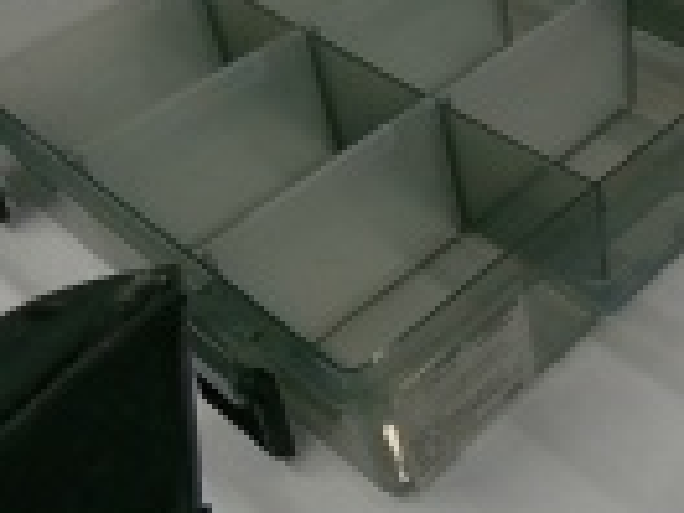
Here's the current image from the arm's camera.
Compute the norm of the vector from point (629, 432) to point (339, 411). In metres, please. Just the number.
0.061
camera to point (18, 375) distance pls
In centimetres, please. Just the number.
7.7
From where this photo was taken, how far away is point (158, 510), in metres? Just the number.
0.088
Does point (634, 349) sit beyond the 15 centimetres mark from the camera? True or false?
true
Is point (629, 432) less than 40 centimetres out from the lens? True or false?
true
